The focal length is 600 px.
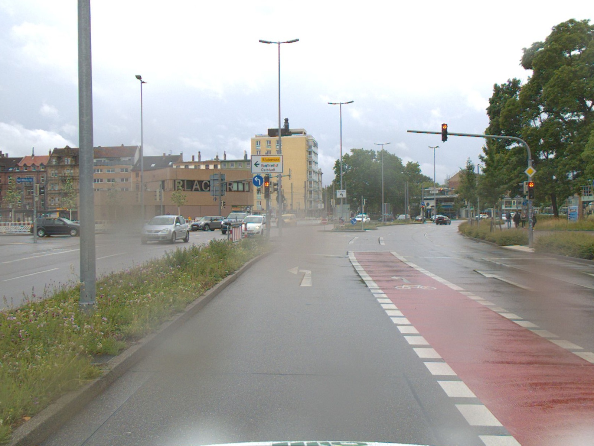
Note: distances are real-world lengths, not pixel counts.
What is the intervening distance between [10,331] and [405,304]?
649 centimetres

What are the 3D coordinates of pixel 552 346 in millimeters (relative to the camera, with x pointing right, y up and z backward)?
(3094, -1427, -7321)

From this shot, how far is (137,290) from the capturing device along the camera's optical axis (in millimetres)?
9658

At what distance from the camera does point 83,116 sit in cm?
793

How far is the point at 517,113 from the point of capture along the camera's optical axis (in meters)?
65.5

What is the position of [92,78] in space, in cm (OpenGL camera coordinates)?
(-275, 185, -802)

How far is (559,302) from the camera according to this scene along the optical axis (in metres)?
11.2

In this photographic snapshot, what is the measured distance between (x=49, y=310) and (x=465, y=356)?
5248 millimetres

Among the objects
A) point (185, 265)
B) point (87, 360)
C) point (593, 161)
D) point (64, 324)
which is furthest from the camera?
point (593, 161)

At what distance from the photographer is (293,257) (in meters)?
21.8

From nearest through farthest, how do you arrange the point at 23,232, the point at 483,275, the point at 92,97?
the point at 92,97
the point at 483,275
the point at 23,232

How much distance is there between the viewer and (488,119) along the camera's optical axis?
226 feet

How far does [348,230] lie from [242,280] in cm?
4500

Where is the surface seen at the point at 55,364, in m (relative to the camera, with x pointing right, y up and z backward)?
(-2.06, -1.15, -5.08)

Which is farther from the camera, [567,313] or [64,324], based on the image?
[567,313]

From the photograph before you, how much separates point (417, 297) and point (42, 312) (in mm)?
6866

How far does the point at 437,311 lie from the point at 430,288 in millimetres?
3081

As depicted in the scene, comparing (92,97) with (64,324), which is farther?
(92,97)

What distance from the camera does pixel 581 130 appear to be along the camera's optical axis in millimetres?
57488

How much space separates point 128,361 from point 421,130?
26451 millimetres

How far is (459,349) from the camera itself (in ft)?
23.1

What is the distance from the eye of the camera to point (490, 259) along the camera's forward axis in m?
21.9

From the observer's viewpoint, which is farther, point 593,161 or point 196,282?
point 593,161
